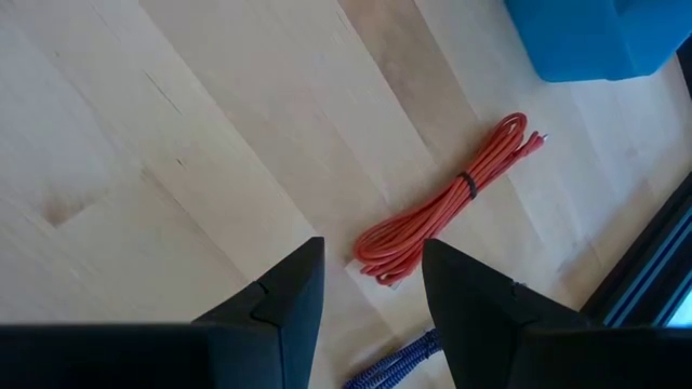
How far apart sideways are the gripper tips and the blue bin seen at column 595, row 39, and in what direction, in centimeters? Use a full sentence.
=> The lateral move that lines the hand up with the blue bin seen at column 595, row 39 is 14.6 centimeters to the right.
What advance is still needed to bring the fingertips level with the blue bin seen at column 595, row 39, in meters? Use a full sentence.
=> The axial distance from the jaws to the blue bin seen at column 595, row 39 is 0.141 meters.
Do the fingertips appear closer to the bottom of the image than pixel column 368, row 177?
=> Yes.
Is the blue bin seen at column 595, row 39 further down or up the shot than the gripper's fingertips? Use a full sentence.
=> The blue bin seen at column 595, row 39 is further up in the shot.
